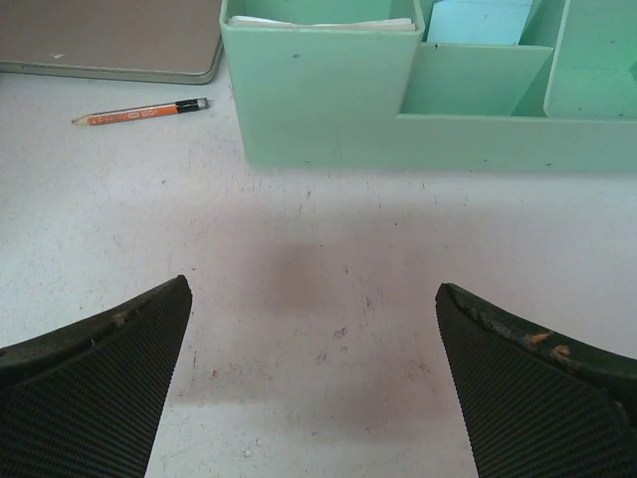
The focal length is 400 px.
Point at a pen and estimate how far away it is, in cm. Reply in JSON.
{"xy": [189, 105], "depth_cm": 25.6}
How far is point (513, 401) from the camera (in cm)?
8.6
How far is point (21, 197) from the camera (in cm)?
22.3
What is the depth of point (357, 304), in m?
0.203
